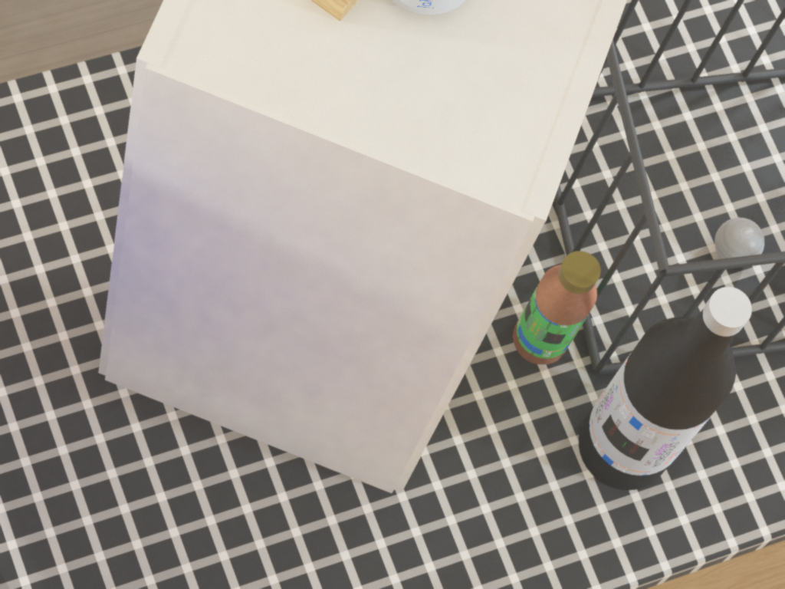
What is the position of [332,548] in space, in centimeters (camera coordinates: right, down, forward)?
(-4.7, 19.7, 184.9)

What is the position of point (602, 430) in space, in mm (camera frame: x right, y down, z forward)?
(163, 105, 1843)

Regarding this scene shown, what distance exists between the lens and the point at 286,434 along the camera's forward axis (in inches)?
72.42

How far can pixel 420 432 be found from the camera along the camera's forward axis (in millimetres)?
1739

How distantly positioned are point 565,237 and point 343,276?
46.1 centimetres

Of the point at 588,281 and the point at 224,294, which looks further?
the point at 588,281

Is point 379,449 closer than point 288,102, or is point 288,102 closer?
point 288,102

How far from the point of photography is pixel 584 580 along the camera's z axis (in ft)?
6.14

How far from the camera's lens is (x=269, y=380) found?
1.75 m

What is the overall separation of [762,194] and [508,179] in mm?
676

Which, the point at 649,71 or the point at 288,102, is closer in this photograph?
the point at 288,102

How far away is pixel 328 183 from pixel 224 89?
0.302ft

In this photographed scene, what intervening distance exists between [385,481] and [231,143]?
1.611 ft

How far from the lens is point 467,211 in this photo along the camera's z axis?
1.41 m

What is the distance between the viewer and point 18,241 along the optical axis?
1.90 m

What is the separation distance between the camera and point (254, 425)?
184.5 cm

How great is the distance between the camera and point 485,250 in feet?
4.73
